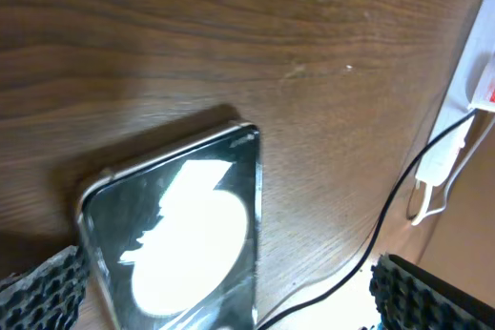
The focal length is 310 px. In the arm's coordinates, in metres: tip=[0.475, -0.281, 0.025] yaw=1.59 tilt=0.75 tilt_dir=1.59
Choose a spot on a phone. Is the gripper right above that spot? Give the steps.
Phone: at (169, 206)
Where the gripper would land: (181, 225)
Gap right in the image ≈ -0.004 m
Gap up in the image ≈ 0.010 m
Image right, in the arm's axes = (cos(yaw), sin(yaw)) = (cos(1.59), sin(1.59)) = (-0.019, 1.000)
Image up, in the arm's axes = (-sin(yaw), cos(yaw)) = (-1.000, -0.019)
Move = gap right × image right + gap up × image up = -0.004 × (-0.019, 1.000) + 0.010 × (-1.000, -0.019) = (-0.010, -0.004) m
New position = tip + move = (0.475, -0.281) + (-0.010, -0.004) = (0.465, -0.285) m
Distance to move = √((-0.010)² + (-0.004)²) = 0.011 m
Lined up (within 0.02 m)? 0.011 < 0.02, so yes
